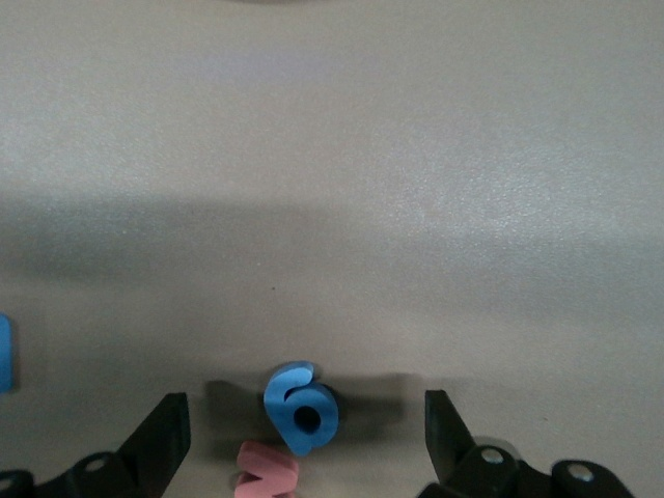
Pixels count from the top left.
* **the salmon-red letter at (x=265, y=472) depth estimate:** 6.1 inches
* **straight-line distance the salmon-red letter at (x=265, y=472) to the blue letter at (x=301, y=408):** 1.1 inches
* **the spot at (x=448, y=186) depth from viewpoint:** 6.1 inches
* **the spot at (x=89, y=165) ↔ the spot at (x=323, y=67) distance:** 3.8 inches
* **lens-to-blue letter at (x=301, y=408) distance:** 6.2 inches
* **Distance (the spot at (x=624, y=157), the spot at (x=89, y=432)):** 9.3 inches
